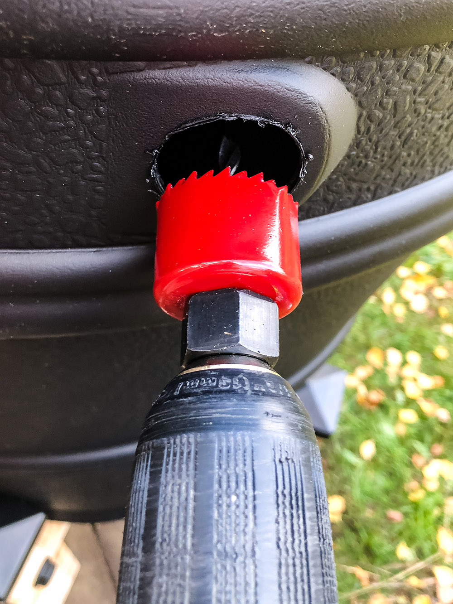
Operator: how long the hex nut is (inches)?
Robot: 0.8 inches end to end.
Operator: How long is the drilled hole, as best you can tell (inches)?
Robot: Roughly 1.5 inches.
